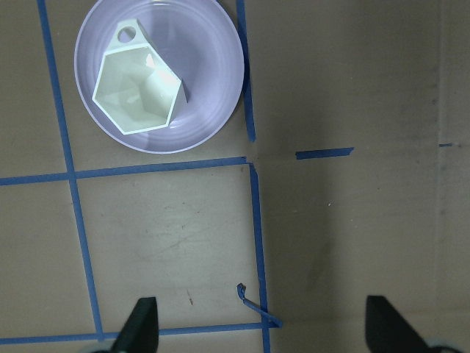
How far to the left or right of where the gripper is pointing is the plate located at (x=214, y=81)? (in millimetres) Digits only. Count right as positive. -43
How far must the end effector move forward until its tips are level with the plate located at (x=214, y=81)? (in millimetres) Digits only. 280
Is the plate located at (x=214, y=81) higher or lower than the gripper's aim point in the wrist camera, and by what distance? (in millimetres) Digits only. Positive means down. -146
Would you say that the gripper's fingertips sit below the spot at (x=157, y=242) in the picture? yes
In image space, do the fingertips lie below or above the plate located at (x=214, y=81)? below
